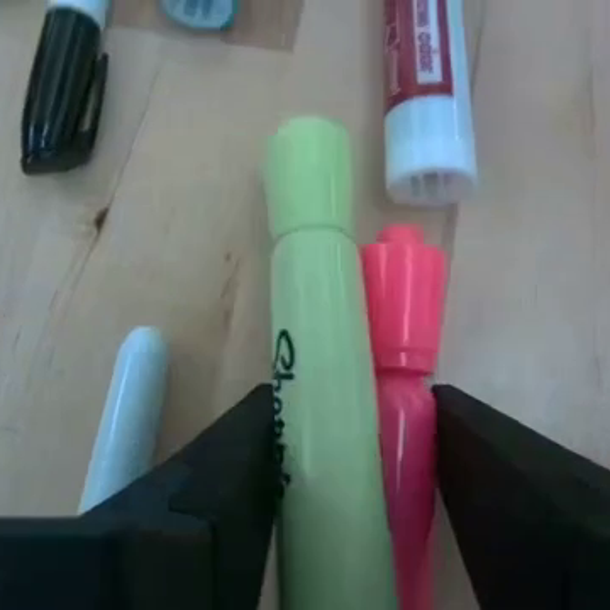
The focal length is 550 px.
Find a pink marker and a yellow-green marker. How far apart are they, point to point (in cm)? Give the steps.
Pink marker: pixel (402, 341), depth ≈ 9.7 cm
Yellow-green marker: pixel (310, 322), depth ≈ 9.0 cm
Gap across the image ≈ 1.7 cm
Depth gap = 9.7 - 9.0 = 0.7 cm
Straight-line distance = √(gap across the image² + depth gap²) = √(1.7² + 0.7²) = 1.8 cm
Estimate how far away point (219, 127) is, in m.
0.124
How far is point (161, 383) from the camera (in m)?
0.100
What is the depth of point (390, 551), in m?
0.084
